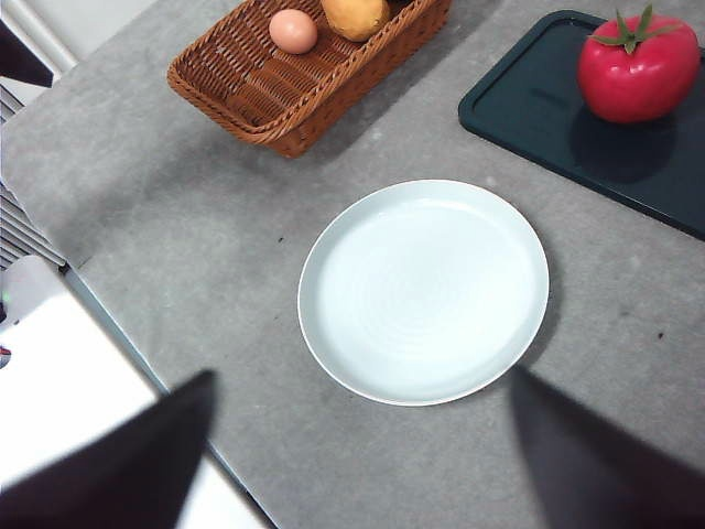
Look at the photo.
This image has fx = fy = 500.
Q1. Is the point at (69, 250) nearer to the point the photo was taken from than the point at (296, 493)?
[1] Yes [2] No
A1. [2]

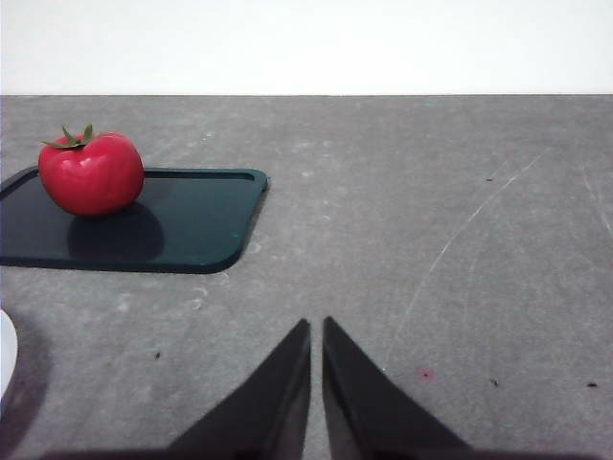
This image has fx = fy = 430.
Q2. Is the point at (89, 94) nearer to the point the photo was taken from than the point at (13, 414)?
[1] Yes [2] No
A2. [2]

